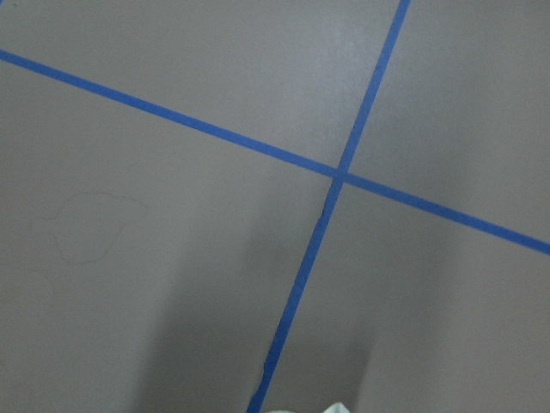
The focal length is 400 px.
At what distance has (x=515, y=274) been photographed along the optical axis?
34.5cm

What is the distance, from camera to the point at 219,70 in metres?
0.392

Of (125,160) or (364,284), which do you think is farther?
(125,160)

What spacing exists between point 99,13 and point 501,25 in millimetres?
410

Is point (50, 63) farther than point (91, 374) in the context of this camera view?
Yes

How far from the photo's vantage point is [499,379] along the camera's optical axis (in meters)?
0.326

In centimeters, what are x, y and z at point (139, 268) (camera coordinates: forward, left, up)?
(35.0, 12.0, -5.6)

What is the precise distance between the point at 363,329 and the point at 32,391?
0.921ft

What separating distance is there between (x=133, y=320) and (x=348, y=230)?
7.96 inches

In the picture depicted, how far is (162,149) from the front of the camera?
1.228 ft

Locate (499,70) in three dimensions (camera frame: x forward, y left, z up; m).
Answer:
(0.388, -0.219, 0.132)

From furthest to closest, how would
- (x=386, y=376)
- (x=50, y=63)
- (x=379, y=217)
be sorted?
(x=50, y=63)
(x=379, y=217)
(x=386, y=376)

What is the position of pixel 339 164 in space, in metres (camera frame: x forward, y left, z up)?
(0.369, -0.058, 0.037)

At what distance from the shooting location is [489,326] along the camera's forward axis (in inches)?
13.21

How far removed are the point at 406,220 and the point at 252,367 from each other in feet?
0.605

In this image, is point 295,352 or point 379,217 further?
point 379,217

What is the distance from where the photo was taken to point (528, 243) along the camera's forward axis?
0.350 m

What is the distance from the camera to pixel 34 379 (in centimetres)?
33.1

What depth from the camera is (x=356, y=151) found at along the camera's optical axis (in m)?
0.371

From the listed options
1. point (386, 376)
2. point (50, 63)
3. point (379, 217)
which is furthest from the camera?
point (50, 63)

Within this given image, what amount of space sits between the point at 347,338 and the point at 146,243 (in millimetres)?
193

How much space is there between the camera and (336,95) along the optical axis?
1.262 feet

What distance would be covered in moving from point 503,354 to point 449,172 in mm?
162
